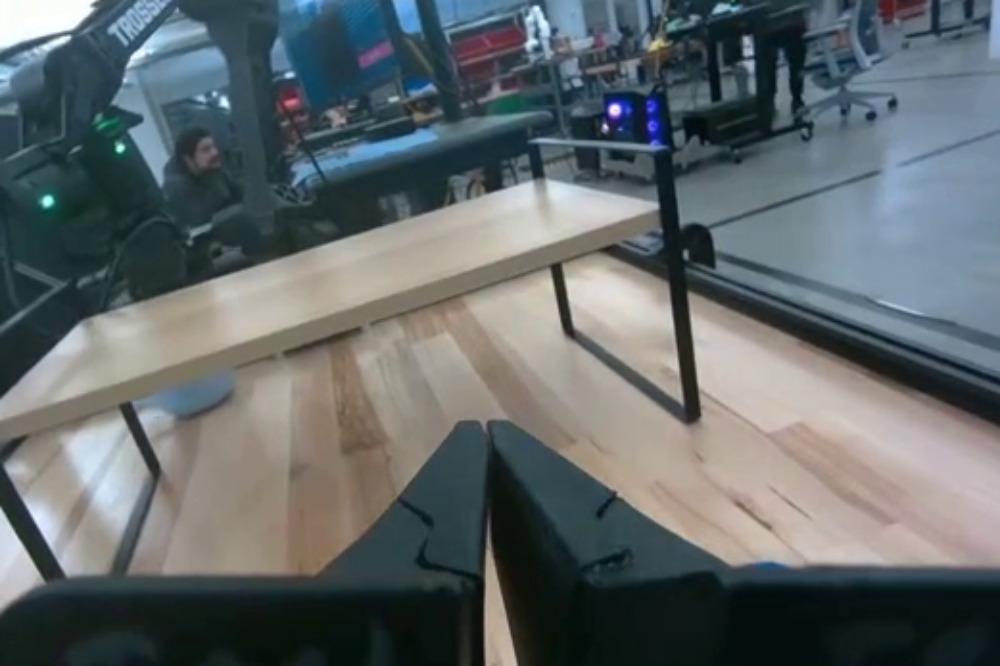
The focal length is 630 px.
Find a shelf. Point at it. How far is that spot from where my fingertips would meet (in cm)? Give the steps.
Where the fingertips would meet: at (483, 441), depth ≈ 10.9 cm
Shelf: at (325, 275), depth ≈ 41.3 cm
Forward = object depth - fingertip depth = 41.3 - 10.9 = 30.4 cm
Right of the fingertips ≈ -7.5 cm
Down from the fingertips ≈ -5.8 cm
Total distance = sqrt(forward^2 + right^2 + down^2) = sqrt(30.4^2 + (-7.5)^2 + (-5.8)^2) = 31.8 cm
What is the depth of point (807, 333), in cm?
46.3
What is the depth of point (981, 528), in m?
0.281
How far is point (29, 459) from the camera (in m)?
0.653
